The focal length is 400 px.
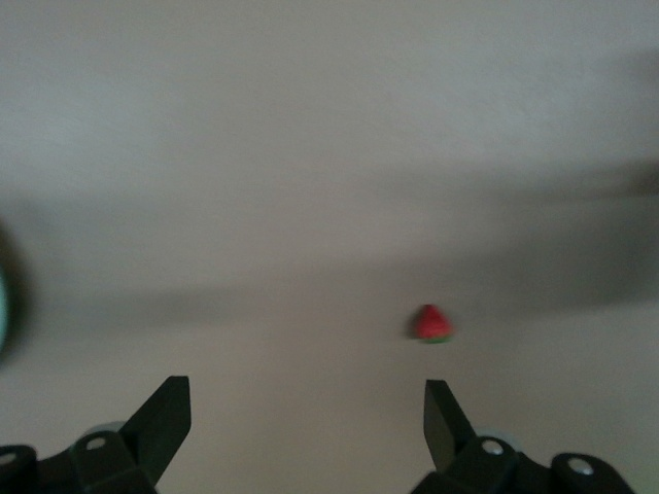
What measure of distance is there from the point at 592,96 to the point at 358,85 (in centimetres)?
21.4

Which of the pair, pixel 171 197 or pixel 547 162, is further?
pixel 547 162

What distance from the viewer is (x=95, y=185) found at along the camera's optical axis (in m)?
0.34

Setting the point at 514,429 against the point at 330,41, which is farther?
the point at 514,429

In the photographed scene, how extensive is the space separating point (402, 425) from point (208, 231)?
0.926ft

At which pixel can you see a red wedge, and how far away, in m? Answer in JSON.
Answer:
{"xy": [434, 323], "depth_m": 0.385}

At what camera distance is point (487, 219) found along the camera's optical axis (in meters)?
0.38

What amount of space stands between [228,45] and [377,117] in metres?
0.14

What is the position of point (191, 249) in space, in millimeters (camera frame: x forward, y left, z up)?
(356, 127, 2)

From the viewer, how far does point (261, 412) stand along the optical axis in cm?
40.2

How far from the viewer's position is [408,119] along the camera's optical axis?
34.7 cm

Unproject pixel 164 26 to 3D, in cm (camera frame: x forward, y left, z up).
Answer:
(31.2, 13.3, 17.8)

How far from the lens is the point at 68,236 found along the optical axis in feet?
1.13

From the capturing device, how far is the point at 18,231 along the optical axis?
0.34 meters

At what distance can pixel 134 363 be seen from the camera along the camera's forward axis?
14.83 inches

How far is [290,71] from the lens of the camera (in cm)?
32.8

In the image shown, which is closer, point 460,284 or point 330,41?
point 330,41

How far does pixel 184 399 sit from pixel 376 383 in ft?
0.95
